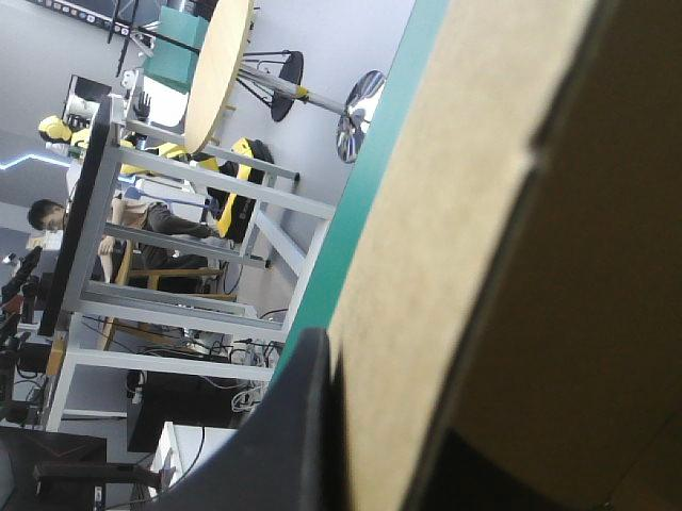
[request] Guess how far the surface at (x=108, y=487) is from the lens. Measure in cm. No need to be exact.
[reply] Maybe 175 cm.
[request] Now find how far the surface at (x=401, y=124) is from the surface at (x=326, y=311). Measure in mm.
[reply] 203 mm or so.
